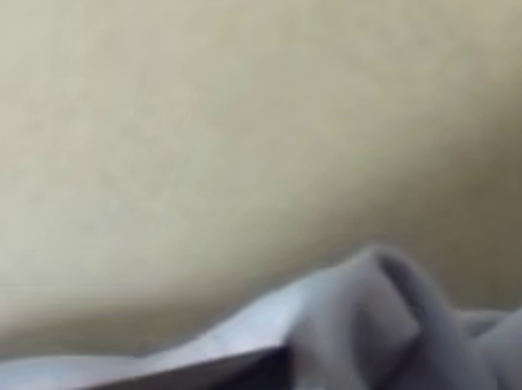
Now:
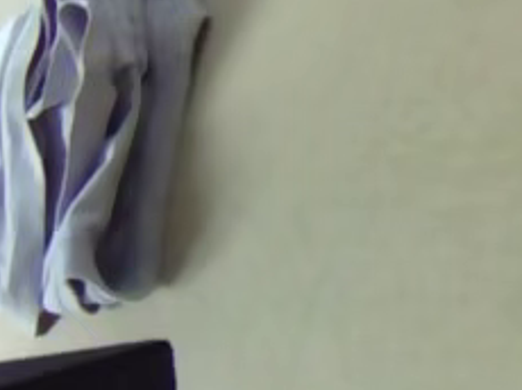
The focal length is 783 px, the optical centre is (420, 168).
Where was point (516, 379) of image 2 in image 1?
out of view
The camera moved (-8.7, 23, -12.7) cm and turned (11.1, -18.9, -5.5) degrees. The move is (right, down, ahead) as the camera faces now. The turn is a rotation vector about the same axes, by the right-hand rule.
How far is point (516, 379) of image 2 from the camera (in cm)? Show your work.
In image 1: out of view, so can't triangulate
Estimated depth ≈ 24.0 cm
